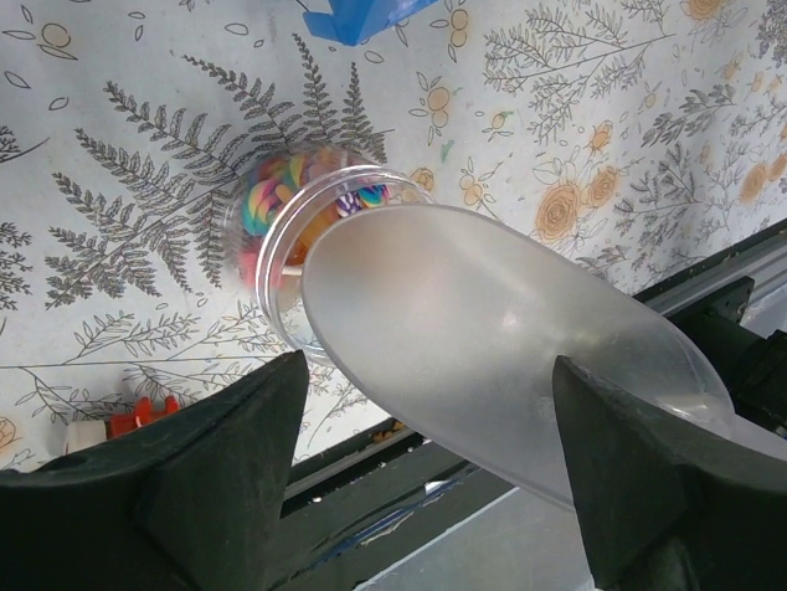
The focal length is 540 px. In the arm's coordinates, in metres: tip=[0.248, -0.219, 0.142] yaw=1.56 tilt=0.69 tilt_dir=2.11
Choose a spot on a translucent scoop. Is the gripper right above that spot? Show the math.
Translucent scoop: at (448, 306)
Spot straight below the gripper: (426, 365)
Gap right in the picture ≈ 0.007 m
Gap up in the picture ≈ 0.018 m
Picture right, in the arm's axes = (cos(yaw), sin(yaw)) = (cos(1.56), sin(1.56)) = (0.011, 1.000)
Picture up, in the arm's axes = (-sin(yaw), cos(yaw)) = (-1.000, 0.011)
Move = gap right × picture right + gap up × picture up = 0.007 × (0.011, 1.000) + 0.018 × (-1.000, 0.011) = (-0.018, 0.007) m
Goal = tip + move = (0.248, -0.219) + (-0.018, 0.007) = (0.230, -0.212) m
Distance to move = √((-0.018)² + 0.007²) = 0.019 m
Lined up (within 0.02 m)? 0.019 < 0.02, so yes
